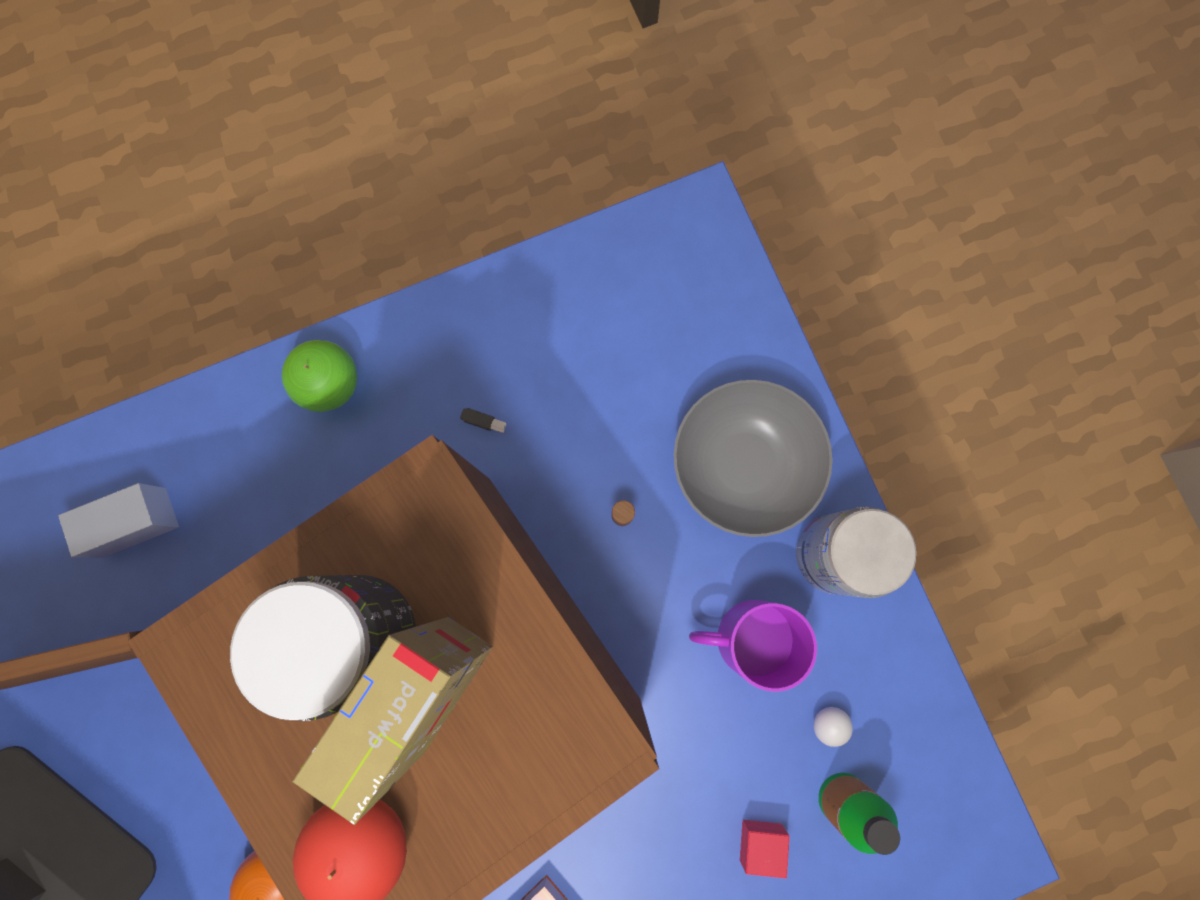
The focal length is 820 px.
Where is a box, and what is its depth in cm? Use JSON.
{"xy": [392, 715], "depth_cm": 45.0}
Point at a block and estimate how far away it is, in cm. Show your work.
Pixel: (764, 849)
Edges: (740, 847), (788, 850)
Apparent size = √((788 - 740)² + (850 - 847)²) = 48 px
Actual size ≈ 4.8 cm
Distance from the camera = focal length · actual size / apparent size = 820 · 4.8 / 48 = 82.0 cm
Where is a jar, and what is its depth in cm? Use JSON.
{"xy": [313, 642], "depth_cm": 50.2}
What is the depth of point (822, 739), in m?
0.86
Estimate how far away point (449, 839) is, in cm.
61.0
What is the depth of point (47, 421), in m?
1.86
